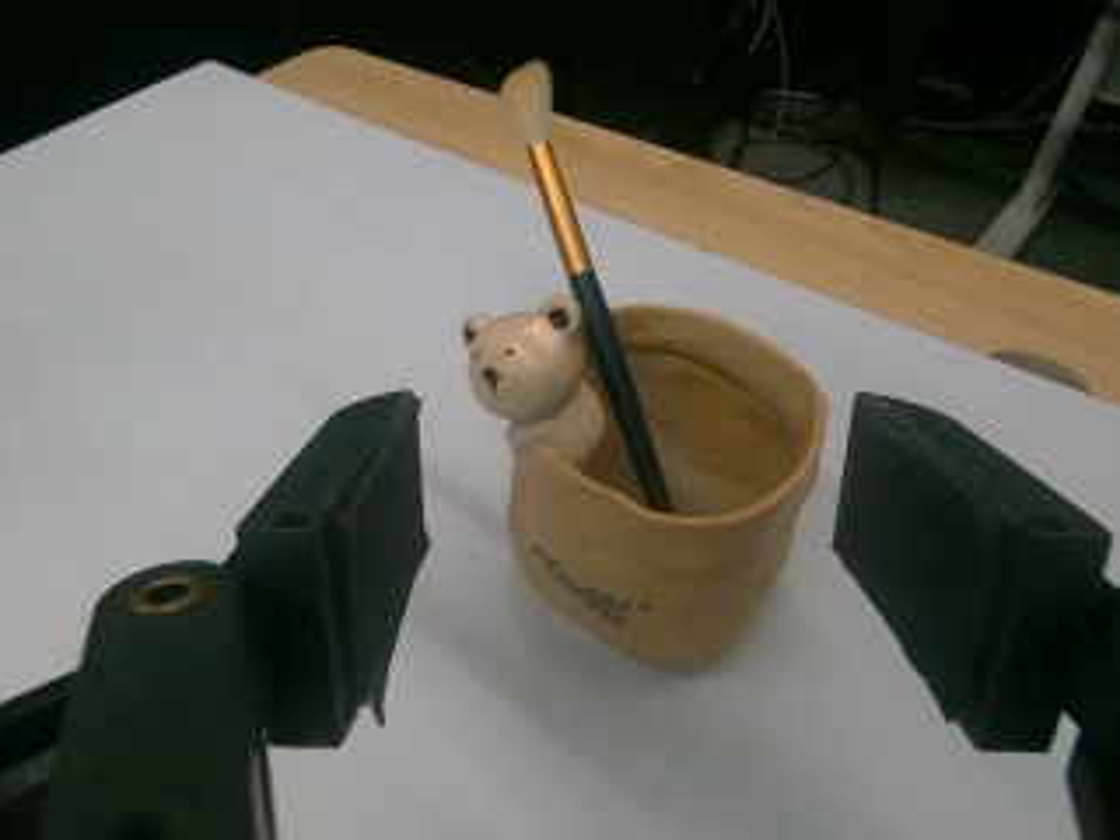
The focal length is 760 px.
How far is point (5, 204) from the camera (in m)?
0.418
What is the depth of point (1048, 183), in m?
1.415
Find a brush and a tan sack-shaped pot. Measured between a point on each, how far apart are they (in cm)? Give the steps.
Brush: at (526, 85), depth ~ 19.5 cm
Tan sack-shaped pot: at (656, 579), depth ~ 18.0 cm
Gap in the image plane ~ 12.8 cm
Depth gap = 19.5 - 18.0 = 1.5 cm
Distance = sqrt(gap in the image plane**2 + depth gap**2) = sqrt(12.8**2 + 1.5**2) = 12.9 cm
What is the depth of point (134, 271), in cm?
37.0
